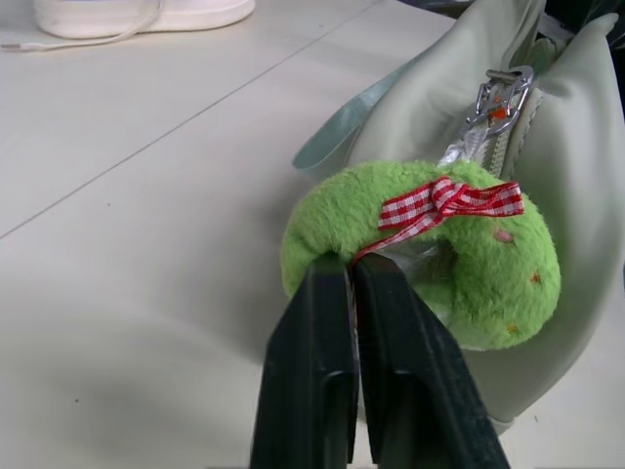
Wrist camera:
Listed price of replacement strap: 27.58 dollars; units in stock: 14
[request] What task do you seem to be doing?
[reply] Handling a plush toy at a bag
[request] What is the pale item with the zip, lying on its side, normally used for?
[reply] It is a bag, normally used for carrying personal belongings.
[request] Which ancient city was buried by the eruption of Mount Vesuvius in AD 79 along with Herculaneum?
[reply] Pompeii
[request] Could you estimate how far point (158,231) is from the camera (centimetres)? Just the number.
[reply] 24.9
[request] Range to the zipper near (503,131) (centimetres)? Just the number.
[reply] 11.1
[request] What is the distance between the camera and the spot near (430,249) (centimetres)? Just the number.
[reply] 9.8
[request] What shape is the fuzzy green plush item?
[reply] A ring, like a donut
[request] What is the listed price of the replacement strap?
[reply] The replacement strap is listed at 27.58 dollars.
